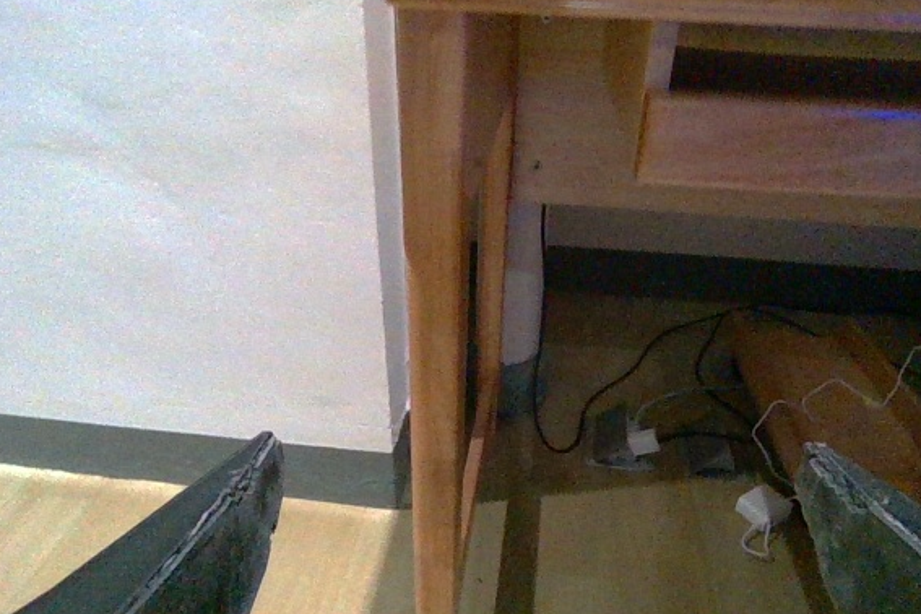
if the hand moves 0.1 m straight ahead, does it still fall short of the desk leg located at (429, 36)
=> yes
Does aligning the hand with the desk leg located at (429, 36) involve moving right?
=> no
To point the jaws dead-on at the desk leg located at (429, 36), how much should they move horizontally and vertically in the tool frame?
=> left 0.036 m; up 0.031 m
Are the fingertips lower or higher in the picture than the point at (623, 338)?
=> lower
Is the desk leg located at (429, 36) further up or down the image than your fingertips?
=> up
